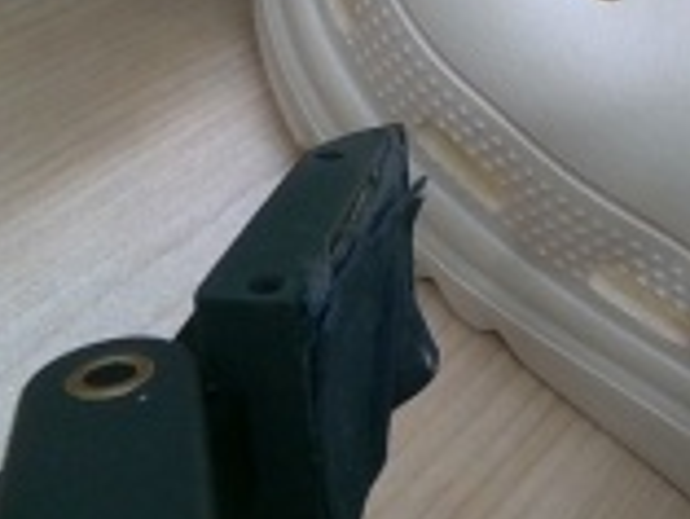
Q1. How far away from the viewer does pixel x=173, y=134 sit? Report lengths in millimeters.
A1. 189 millimeters

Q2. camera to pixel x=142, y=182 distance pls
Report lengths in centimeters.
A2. 18.6 centimeters

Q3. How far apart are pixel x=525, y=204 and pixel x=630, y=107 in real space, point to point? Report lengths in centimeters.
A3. 2.5 centimeters

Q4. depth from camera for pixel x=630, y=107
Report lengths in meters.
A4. 0.131 meters

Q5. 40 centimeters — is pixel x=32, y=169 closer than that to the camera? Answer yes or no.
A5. yes

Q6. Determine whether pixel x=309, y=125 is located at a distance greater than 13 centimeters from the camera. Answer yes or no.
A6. yes

